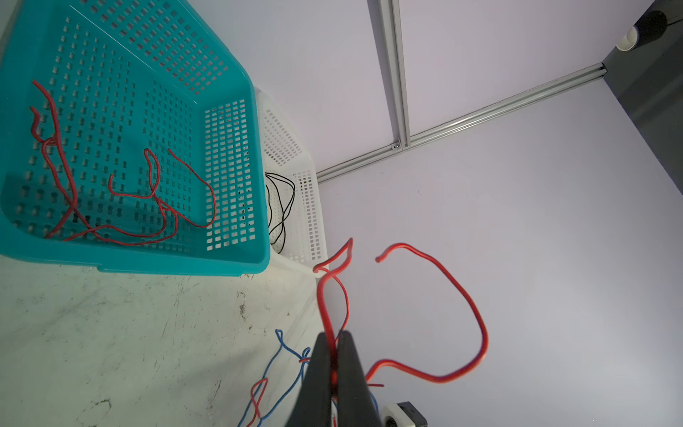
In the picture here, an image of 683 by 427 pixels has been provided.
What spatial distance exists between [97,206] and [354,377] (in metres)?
0.327

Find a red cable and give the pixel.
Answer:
[485,340]

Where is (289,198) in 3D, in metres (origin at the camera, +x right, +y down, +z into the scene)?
(-0.130, -0.033, 0.673)

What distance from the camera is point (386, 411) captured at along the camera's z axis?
0.893ft

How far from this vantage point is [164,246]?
31.6 cm

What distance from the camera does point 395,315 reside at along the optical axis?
0.726 m

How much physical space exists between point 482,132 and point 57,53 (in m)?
0.922

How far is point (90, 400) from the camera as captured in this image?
0.218m

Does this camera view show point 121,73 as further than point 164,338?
Yes

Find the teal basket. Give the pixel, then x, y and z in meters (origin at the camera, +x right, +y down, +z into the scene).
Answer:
(147, 261), at (-0.152, 0.039, 0.195)

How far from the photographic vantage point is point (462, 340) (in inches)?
25.87

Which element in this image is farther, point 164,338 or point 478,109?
point 478,109

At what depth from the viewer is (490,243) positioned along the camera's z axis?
686mm

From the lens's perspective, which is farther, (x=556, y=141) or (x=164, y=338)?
(x=556, y=141)

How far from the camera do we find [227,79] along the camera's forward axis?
433mm

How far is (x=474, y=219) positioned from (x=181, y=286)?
2.412ft

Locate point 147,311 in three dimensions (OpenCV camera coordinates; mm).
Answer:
(-220, 111, 282)

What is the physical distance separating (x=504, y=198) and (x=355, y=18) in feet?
1.988

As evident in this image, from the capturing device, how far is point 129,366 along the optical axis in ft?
0.825
